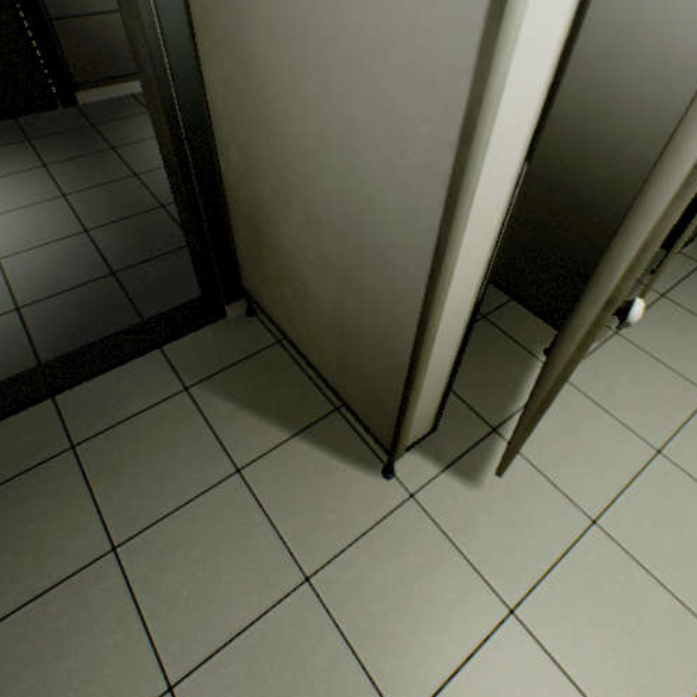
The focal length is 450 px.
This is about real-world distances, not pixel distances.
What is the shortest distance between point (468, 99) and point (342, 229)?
0.56m

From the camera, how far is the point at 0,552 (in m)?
1.61

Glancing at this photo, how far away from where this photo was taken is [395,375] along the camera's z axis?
137cm

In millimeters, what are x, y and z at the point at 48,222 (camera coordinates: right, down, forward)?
(-1941, -815, 2866)

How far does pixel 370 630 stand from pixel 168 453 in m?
1.03

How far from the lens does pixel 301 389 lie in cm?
211

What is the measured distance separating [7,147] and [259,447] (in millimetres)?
3435

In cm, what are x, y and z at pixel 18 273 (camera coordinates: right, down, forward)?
(-189, -44, 255)

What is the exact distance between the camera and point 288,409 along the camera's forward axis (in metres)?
2.03

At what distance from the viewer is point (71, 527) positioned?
5.49 ft

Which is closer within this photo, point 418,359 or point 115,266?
point 418,359

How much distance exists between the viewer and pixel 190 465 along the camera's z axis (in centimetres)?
184

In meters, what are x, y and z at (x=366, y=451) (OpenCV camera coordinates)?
(0.08, 0.44, 1.91)

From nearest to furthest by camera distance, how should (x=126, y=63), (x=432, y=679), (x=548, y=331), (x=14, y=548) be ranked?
(x=432, y=679), (x=14, y=548), (x=548, y=331), (x=126, y=63)

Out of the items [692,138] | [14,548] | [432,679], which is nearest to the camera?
[692,138]

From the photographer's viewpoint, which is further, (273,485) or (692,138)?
(273,485)

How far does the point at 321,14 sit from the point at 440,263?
0.57 metres

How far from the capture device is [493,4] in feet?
2.04

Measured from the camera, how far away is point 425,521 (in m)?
1.73

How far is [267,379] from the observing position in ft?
7.01

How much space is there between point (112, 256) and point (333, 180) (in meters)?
2.05

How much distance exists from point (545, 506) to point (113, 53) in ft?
16.0

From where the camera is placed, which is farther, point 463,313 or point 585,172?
point 585,172
